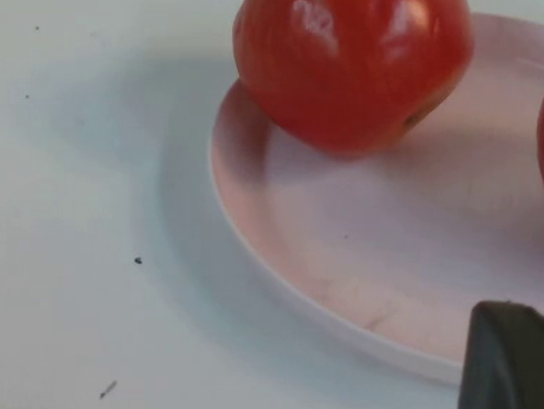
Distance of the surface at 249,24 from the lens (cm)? Roughly 29.4 centimetres.
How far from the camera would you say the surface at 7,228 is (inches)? Close to 11.7 inches.
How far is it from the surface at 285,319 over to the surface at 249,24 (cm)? Close to 10.1 centimetres.
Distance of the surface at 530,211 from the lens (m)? About 0.310 metres.
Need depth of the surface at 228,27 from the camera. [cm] The surface at 228,27 sits about 39.7 centimetres away.
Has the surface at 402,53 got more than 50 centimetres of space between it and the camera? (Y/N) N
